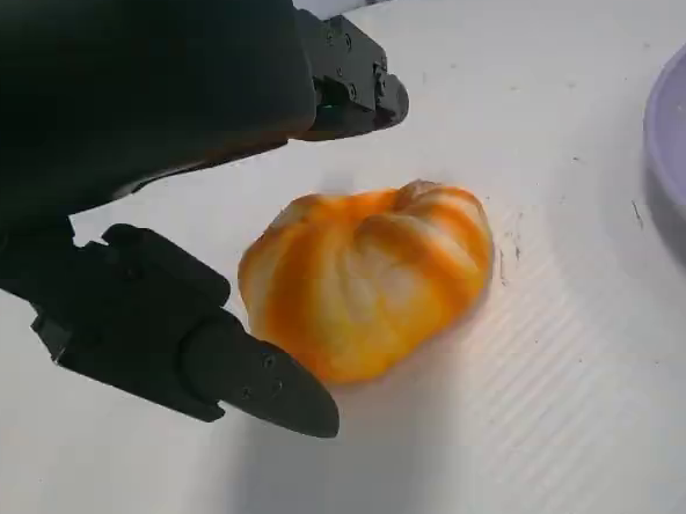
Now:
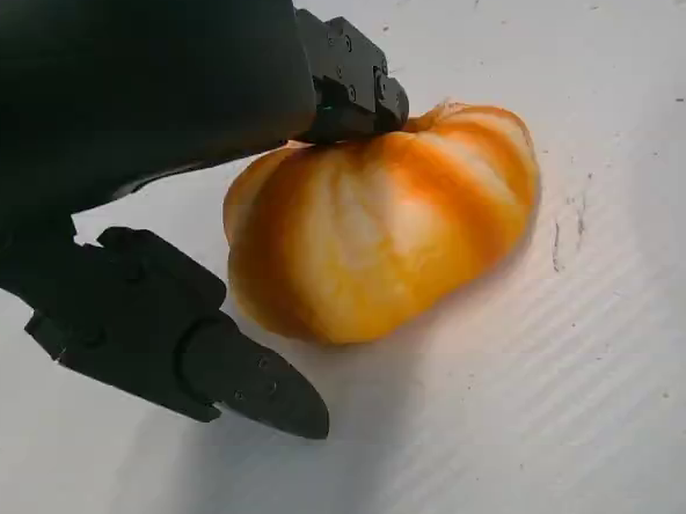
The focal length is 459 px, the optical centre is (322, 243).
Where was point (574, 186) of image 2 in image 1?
[510, 224]
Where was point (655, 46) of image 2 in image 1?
[558, 119]
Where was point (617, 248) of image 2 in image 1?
[543, 266]
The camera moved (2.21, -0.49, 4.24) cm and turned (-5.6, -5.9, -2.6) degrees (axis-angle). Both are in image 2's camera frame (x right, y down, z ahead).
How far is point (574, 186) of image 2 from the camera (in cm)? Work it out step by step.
Same point in image 1: (510, 224)
Lens distortion: small
Corrected for the turn = (510, 224) rotated by (5.6, 5.9, 2.6) degrees = (571, 187)
Parallax in x = 571 - 574 = -3 px, too small to triangulate
Depth by eye ≈ 15.5 cm
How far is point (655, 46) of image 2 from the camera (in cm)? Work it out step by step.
Same point in image 1: (558, 119)
Lens distortion: small
Corrected for the turn = (558, 119) rotated by (5.6, 5.9, 2.6) degrees = (638, 73)
Parallax in y = 73 - 46 = 27 px
Pixels from centre = 73 - 243 = -170 px
Depth = (focal length * move down - pixels from centre * move ahead) / parallax = (459 * (-0.49) - (-170) * 4.24) / 27 = (-224.91 - (-720.8)) / 27 = 495.89 / 27 = 18.4 cm
